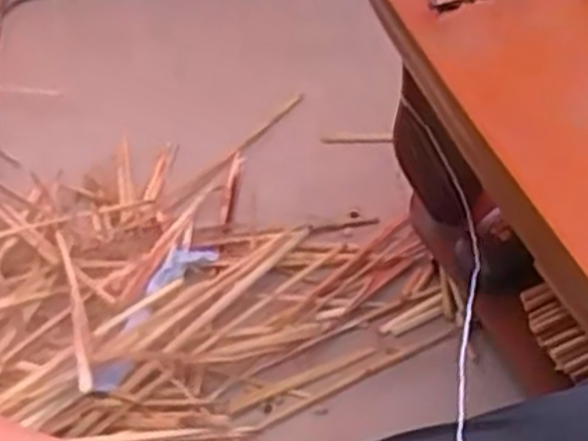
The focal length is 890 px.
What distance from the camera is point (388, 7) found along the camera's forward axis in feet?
1.968

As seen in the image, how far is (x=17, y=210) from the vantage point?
1.056 meters

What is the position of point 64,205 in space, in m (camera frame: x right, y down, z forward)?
(-0.246, -0.016, 1.067)

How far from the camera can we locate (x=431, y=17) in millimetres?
575

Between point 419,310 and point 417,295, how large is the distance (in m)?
0.018

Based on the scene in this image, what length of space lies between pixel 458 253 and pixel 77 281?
0.393 m

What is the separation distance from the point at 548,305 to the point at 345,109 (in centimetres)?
60.4

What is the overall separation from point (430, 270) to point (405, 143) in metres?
0.169

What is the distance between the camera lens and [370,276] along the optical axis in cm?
93.6

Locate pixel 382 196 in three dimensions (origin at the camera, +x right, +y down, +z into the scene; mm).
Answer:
(115, -30, 1137)

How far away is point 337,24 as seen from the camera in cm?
128.3

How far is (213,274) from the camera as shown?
959 millimetres

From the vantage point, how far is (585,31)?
0.559 metres

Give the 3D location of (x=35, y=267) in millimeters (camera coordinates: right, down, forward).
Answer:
(-259, 50, 998)

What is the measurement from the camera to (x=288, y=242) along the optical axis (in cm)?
97.9

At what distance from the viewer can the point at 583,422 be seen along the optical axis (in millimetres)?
263
